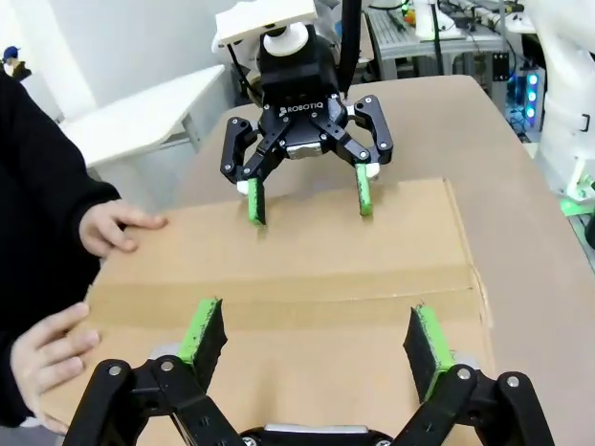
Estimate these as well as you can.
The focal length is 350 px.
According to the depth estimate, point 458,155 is 47 cm from the camera.
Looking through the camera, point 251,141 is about 32 cm away.
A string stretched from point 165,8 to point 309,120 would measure 249 cm.
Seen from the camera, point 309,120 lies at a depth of 30 cm.
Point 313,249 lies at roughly 27 cm from the camera.
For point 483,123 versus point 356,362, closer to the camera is point 356,362.
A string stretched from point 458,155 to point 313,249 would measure 33 cm.
